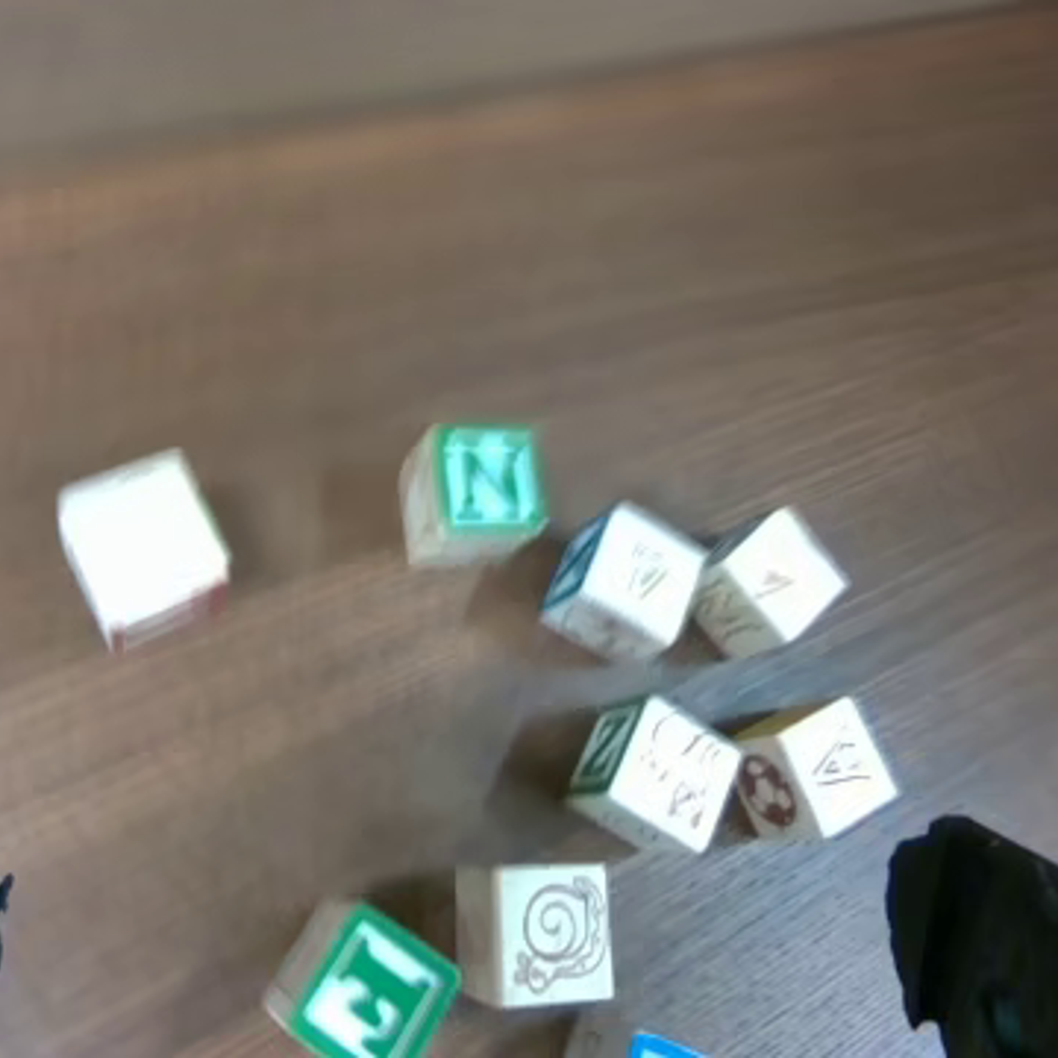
I'm curious how wide the plain pale cube near (145, 548) is. Report lengths in millimetres. A rough figure will do.

32mm

Find the true width of the green-printed cube near (471, 483). Report lengths in millimetres. A rough figure will do.

39mm

